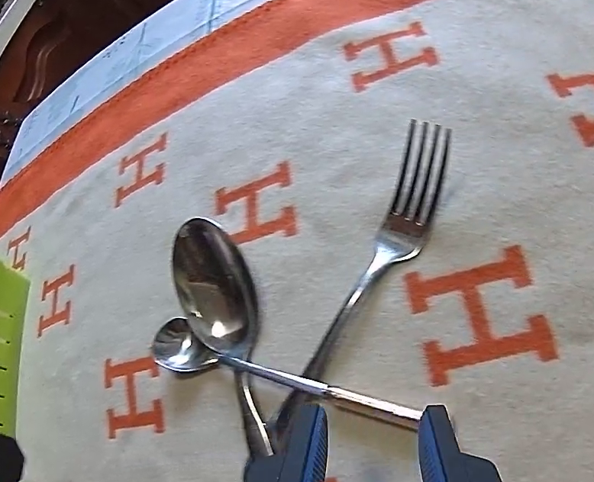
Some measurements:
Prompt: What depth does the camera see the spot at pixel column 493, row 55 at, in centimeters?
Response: I'd estimate 19.9 cm.

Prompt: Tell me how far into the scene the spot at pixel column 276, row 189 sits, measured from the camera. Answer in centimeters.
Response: The depth is 22.8 cm.

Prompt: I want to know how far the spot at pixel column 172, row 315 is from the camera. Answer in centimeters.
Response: 23.0 cm, roughly.

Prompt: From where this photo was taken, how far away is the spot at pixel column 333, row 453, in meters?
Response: Looks like 0.159 m.

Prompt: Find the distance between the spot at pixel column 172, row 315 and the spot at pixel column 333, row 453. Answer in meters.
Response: Estimated: 0.112 m.

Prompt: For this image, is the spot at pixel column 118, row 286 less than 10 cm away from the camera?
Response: No

